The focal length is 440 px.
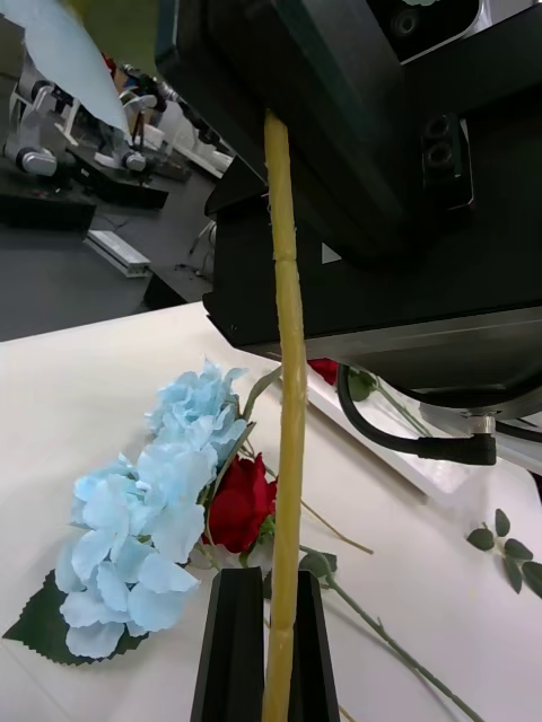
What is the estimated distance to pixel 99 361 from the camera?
0.530 m

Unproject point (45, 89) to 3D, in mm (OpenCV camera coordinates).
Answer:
(-1108, -1354, 2176)

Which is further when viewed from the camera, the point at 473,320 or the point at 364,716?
the point at 364,716

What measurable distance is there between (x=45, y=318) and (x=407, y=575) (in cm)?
182.8

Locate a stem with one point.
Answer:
(283, 371)

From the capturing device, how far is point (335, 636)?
376 mm

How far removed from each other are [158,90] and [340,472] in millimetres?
3730

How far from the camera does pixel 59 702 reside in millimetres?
253

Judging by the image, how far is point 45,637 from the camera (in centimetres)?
27.3

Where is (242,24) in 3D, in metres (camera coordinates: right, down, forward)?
(-0.004, -0.047, 0.060)

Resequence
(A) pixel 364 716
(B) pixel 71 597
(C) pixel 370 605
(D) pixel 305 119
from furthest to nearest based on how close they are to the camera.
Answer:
1. (C) pixel 370 605
2. (A) pixel 364 716
3. (B) pixel 71 597
4. (D) pixel 305 119

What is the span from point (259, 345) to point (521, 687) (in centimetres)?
51.3

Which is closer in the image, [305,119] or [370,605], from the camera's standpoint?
[305,119]

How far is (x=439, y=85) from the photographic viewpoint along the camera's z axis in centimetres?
9.6

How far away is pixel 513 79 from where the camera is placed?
87 mm

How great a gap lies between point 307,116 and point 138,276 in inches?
106.08

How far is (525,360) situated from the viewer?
0.113 m

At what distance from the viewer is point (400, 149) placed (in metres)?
0.086
